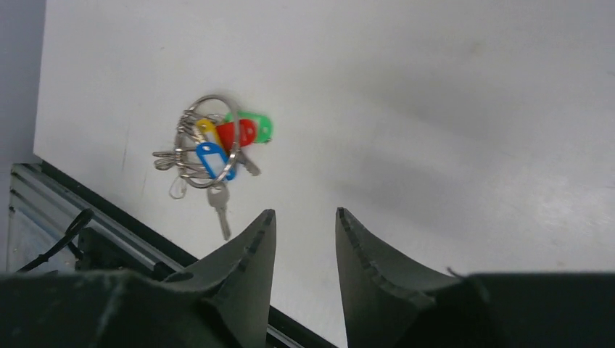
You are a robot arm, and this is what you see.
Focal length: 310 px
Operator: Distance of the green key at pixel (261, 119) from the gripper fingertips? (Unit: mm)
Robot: Roughly 132 mm
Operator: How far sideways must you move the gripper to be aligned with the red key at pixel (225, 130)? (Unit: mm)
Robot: Left 70 mm
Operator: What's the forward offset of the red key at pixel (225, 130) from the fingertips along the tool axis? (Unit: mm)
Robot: Roughly 120 mm
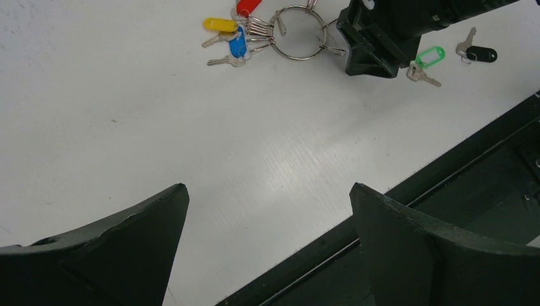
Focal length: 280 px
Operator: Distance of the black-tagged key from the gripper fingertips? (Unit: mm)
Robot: Roughly 440 mm
